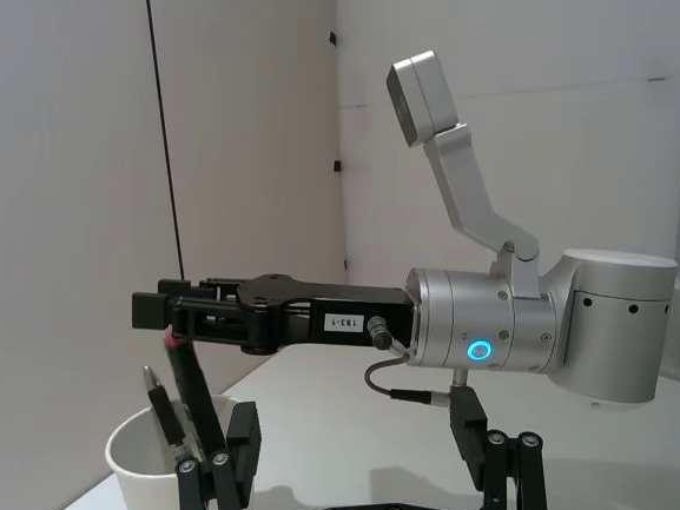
<question>camera to the black pen at (196,392) distance pls
(Unit: m)</question>
<answer>about 0.253 meters</answer>
<question>Please determine how far apart pixel (625,207) and the black pen at (196,392) are. (Unit: m)</question>
<answer>about 0.662 meters</answer>
<question>Would you say pixel (625,207) or pixel (375,422) is farther from the camera?</question>
<answer>pixel (625,207)</answer>
